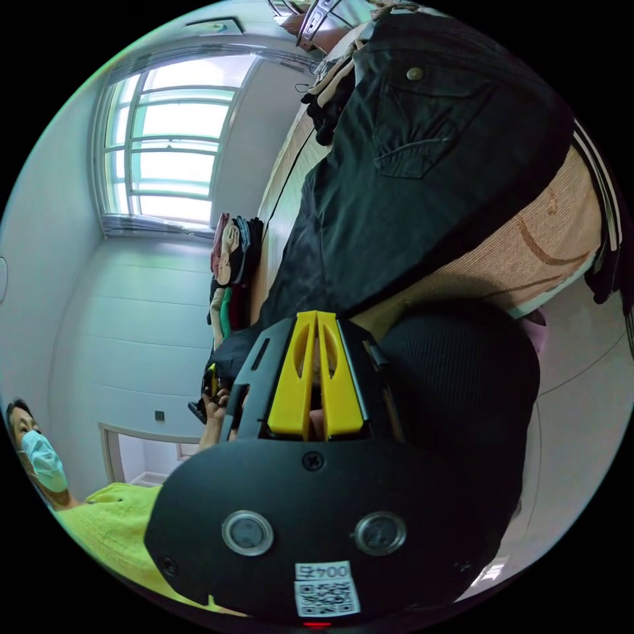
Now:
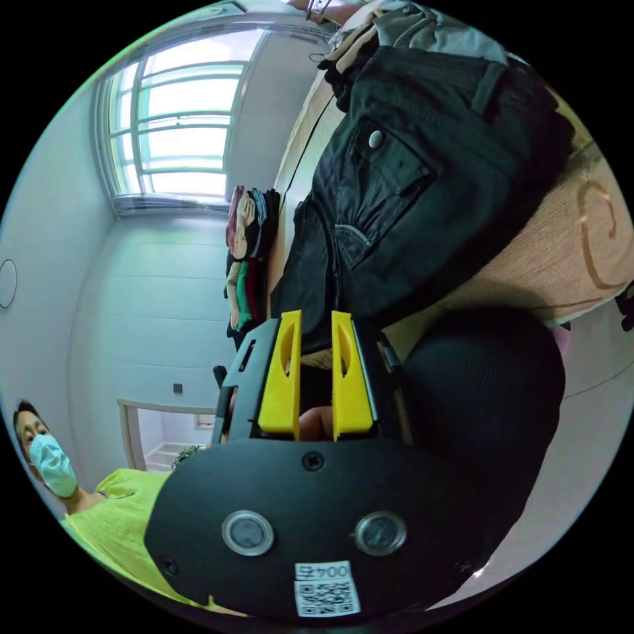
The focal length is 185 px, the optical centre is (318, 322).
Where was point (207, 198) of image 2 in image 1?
[193, 224]
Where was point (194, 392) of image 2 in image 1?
[176, 421]
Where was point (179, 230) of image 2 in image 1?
[164, 255]
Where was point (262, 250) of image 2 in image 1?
[245, 277]
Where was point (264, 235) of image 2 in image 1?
[247, 262]
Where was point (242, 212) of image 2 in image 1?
[227, 239]
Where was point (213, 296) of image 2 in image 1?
[195, 323]
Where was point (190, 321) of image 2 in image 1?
[172, 347]
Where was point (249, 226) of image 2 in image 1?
[234, 252]
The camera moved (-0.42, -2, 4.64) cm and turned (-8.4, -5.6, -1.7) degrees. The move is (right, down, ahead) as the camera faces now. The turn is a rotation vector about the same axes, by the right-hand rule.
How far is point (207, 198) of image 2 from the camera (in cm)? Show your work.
In image 1: (193, 224)
Lens distortion: too large to triangulate
Estimated depth ~ 226.4 cm
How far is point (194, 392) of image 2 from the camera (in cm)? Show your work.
In image 1: (176, 421)
Lens distortion: too large to triangulate
Estimated depth ~ 191.4 cm
